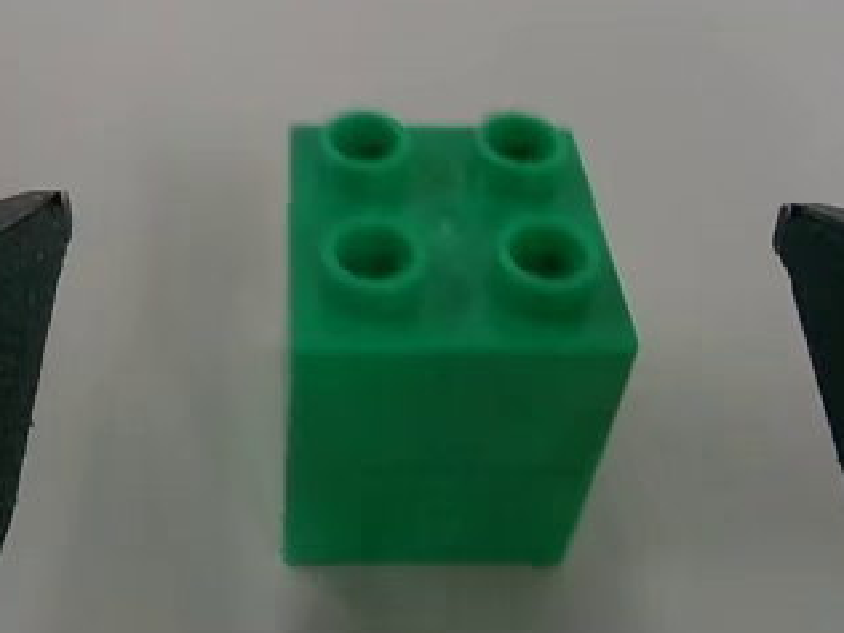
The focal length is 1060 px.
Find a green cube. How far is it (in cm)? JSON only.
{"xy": [447, 337], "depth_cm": 9.3}
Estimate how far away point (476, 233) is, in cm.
10.0
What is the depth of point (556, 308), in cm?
9.3
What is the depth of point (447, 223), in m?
0.102
